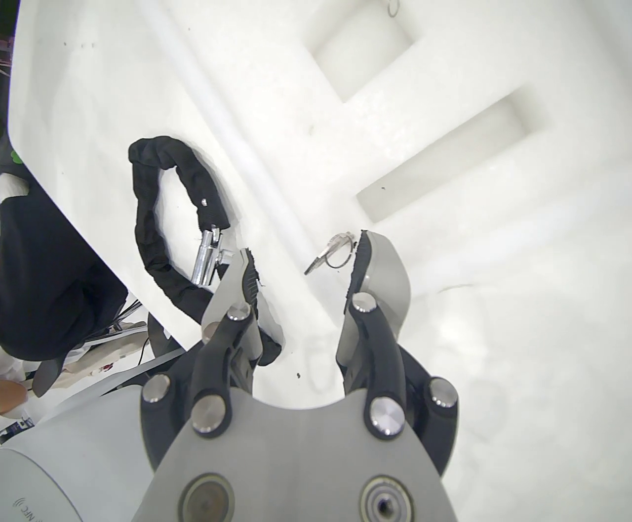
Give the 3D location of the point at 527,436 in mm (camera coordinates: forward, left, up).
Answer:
(176, -189, -152)

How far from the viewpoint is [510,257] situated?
119 mm

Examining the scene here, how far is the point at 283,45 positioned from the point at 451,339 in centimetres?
23.2

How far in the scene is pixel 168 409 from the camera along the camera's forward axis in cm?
6.4

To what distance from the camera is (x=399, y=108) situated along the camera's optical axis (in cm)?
11.9

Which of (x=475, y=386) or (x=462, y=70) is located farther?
(x=475, y=386)

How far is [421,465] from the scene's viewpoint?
5.0 centimetres

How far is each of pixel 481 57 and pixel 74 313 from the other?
2.230 ft

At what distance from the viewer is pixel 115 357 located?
0.835 meters

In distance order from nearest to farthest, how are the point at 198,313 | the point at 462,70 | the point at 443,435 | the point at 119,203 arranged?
1. the point at 443,435
2. the point at 462,70
3. the point at 198,313
4. the point at 119,203

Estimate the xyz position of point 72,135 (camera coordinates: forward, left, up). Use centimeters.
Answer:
(28.8, 30.0, 15.7)

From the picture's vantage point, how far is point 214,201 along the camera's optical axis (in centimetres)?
20.9

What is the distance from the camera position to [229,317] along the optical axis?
0.085 metres

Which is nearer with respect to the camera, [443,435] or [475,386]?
[443,435]

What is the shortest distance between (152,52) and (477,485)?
521 millimetres

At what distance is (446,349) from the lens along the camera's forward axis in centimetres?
18.3

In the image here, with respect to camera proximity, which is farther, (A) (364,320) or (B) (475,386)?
(B) (475,386)

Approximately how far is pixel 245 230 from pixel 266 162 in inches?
3.30

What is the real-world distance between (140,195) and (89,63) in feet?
0.561

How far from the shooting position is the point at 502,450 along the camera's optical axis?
188 mm

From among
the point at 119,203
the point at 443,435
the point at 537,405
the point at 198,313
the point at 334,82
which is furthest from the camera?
the point at 119,203

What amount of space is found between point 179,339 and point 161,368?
38.5 centimetres

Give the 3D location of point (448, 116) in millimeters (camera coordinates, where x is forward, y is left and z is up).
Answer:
(113, -73, 70)
